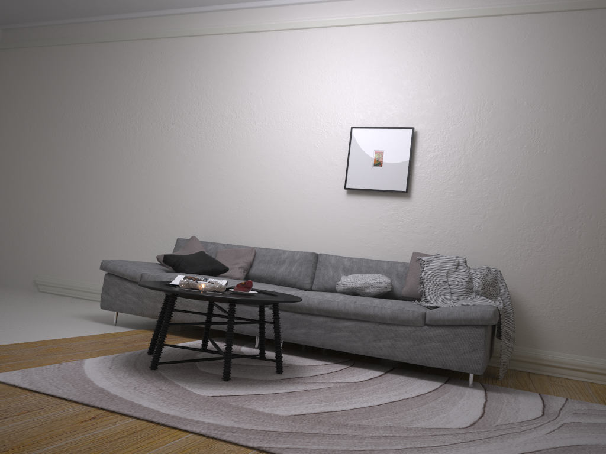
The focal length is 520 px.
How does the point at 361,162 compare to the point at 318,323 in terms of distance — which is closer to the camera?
the point at 318,323

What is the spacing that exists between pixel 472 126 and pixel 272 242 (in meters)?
2.08

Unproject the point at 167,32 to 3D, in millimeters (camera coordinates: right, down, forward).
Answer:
(-1689, -2113, 5664)

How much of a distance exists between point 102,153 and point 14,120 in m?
1.51

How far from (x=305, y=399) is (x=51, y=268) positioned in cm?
460

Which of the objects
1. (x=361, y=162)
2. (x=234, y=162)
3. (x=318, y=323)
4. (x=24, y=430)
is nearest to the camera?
(x=24, y=430)

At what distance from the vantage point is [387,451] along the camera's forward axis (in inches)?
74.2

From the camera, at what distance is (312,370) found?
3.17m

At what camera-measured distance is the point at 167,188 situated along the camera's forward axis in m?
5.48

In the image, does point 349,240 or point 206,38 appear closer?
point 349,240

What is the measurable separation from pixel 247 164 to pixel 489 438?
12.0 ft

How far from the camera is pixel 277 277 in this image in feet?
14.7

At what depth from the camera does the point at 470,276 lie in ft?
12.6

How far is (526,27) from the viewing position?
4.35m

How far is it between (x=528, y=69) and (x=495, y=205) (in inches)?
45.4

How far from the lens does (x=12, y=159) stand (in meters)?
6.35

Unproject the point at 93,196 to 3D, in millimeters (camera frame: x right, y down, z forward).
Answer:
(-2557, -345, 5825)

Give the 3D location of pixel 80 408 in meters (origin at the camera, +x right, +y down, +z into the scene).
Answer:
(-0.93, 0.70, 2.01)

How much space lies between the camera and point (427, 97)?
4.59m

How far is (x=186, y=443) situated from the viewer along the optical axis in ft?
5.82

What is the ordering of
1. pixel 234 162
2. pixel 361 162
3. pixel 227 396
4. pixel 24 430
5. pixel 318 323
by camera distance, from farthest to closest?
pixel 234 162 → pixel 361 162 → pixel 318 323 → pixel 227 396 → pixel 24 430

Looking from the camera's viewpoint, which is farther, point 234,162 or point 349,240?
point 234,162

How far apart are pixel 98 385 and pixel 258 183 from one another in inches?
119
